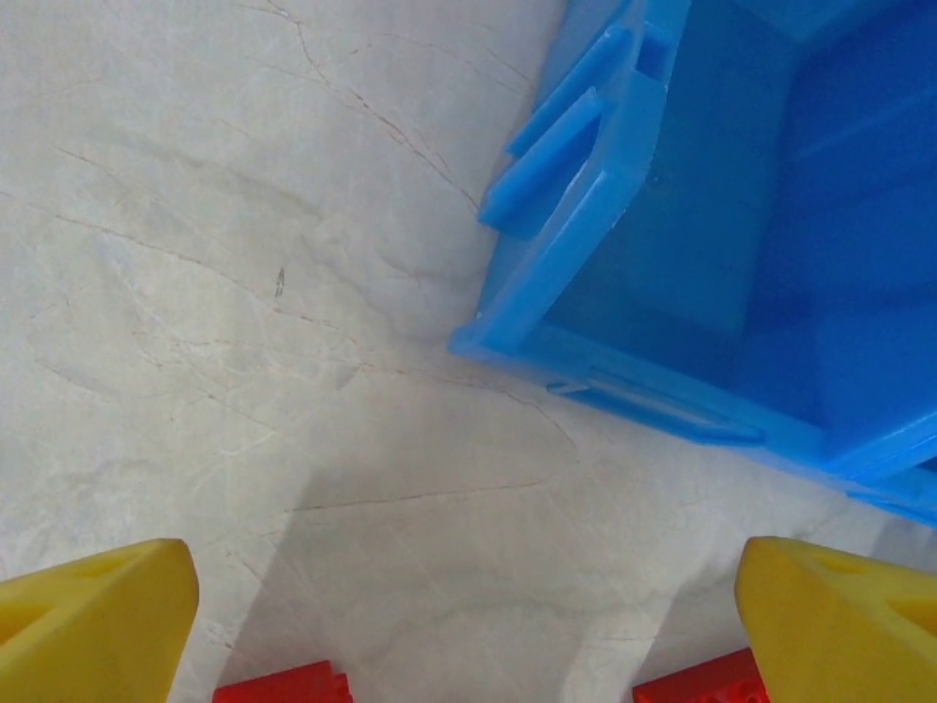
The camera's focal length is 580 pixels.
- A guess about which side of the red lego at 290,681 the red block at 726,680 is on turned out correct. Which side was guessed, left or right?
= right
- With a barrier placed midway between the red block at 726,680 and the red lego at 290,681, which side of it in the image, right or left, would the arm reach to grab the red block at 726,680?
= right
